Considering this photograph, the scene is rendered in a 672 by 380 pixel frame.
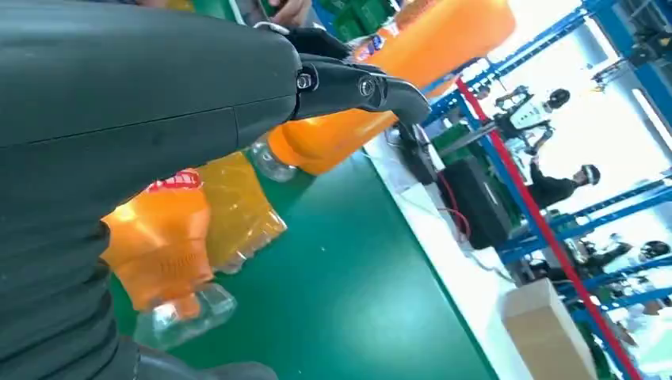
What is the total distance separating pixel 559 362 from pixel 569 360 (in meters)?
0.02

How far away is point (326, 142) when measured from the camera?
13.76 inches

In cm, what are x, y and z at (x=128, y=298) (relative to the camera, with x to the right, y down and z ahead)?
(-14.6, 7.3, 23.1)

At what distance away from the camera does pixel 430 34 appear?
0.884 feet

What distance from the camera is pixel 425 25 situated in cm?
26.9

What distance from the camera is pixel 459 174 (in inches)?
36.80

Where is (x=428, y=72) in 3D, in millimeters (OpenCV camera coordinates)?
(74, -102, 289)

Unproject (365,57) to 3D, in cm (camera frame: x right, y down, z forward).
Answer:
(2.2, -12.1, 30.2)

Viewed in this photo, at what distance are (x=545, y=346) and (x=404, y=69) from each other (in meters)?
0.82

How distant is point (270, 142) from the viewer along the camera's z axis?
390 millimetres

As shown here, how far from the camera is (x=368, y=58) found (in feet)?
0.98

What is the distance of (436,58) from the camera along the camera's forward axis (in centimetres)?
28.0

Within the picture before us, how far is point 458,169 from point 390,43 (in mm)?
710

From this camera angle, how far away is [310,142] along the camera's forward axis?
0.35 metres

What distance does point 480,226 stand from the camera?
3.022 ft
